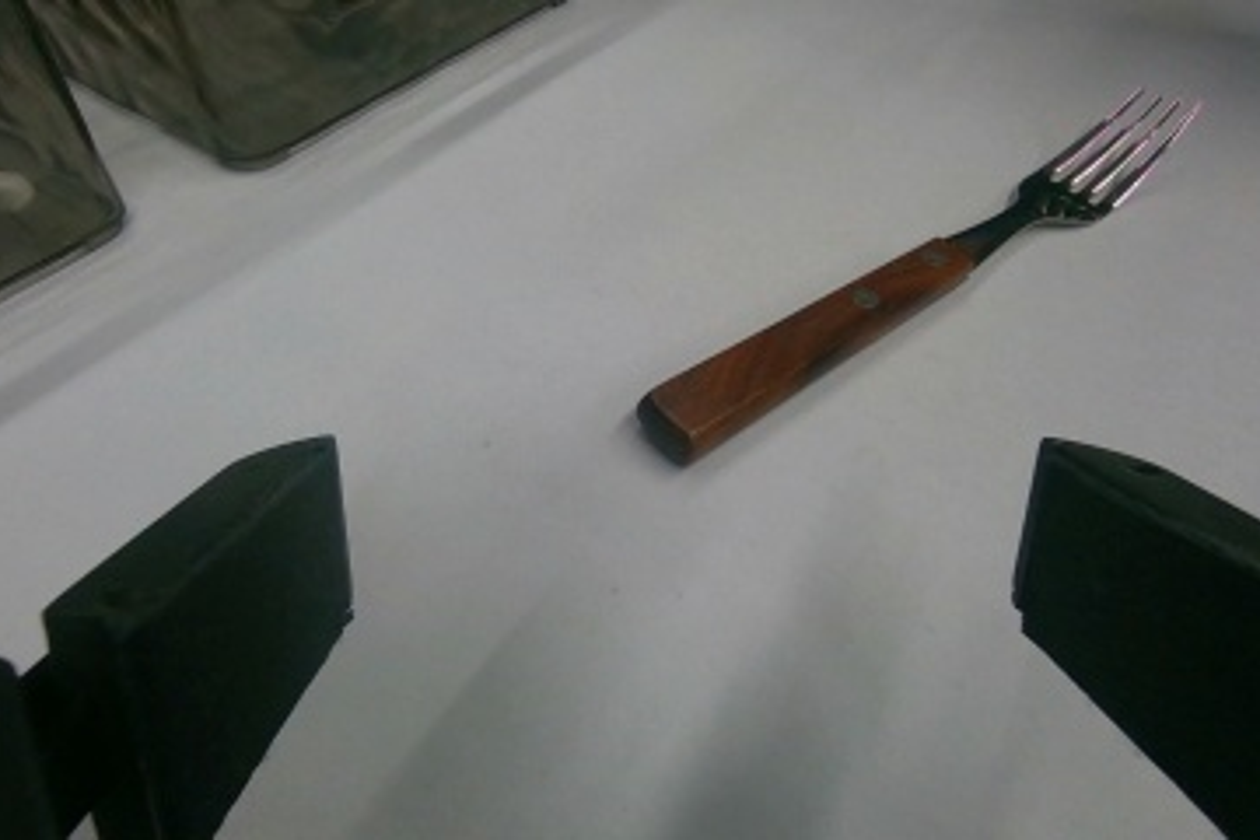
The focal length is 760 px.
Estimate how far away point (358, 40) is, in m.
0.21
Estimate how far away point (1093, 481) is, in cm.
7.7
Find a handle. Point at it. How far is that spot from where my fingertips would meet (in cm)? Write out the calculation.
Where the fingertips would meet: at (677, 470), depth ≈ 11.4 cm
Handle: at (708, 404), depth ≈ 15.6 cm
Ahead = object depth - fingertip depth = 15.6 - 11.4 = 4.2 cm
Right of the fingertips ≈ 1.0 cm
Down from the fingertips ≈ -1.1 cm
Total distance = √(ahead² + right² + down²) = √(4.2² + 1.0² + (-1.1)²) = 4.5 cm
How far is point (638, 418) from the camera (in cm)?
16.2
